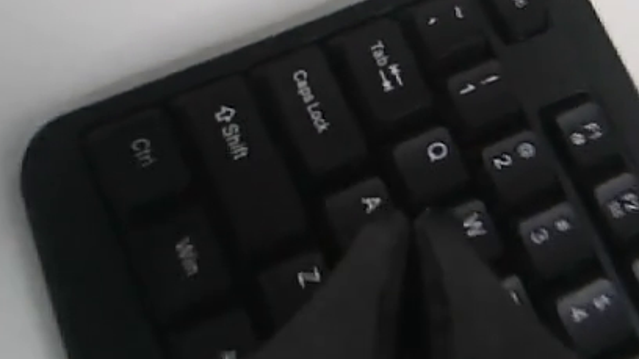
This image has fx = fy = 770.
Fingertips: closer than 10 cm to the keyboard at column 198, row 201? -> Yes.
